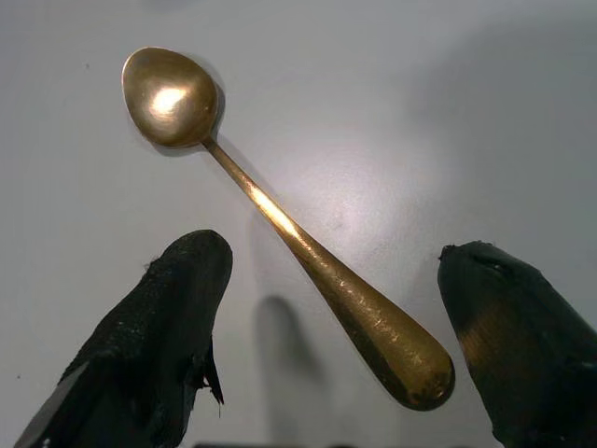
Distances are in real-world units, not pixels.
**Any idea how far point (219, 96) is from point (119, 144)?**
2.2 in.

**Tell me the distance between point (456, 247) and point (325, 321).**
2.0 in.

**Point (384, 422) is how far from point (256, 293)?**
2.2 in.

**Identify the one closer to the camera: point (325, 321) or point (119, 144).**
Point (325, 321).

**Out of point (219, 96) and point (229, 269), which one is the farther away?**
Point (219, 96).

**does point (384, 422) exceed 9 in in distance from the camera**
Nope.

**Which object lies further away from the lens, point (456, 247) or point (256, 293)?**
Point (256, 293).

